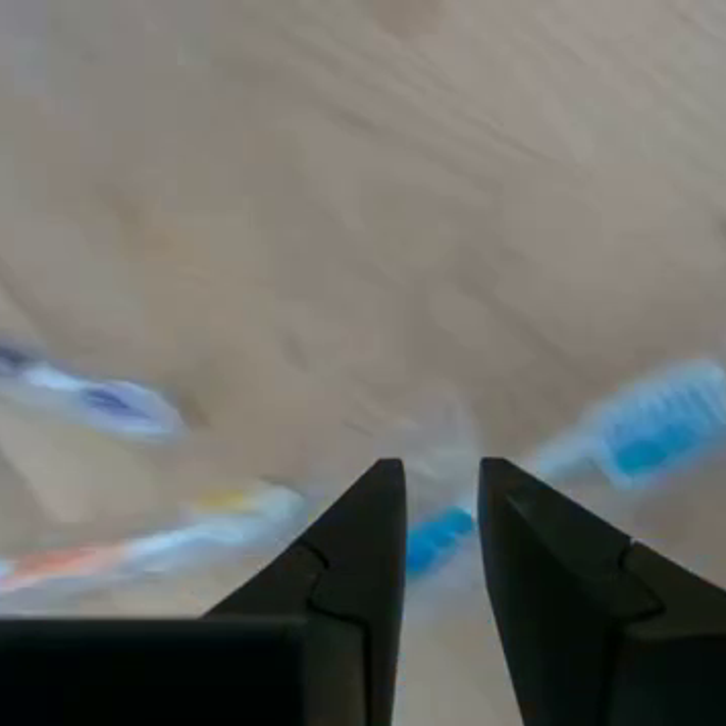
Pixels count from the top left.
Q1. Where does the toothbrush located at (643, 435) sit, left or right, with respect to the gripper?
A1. Right, that's it.

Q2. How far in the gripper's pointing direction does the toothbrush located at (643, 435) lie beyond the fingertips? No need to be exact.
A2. Looks like 4 cm.

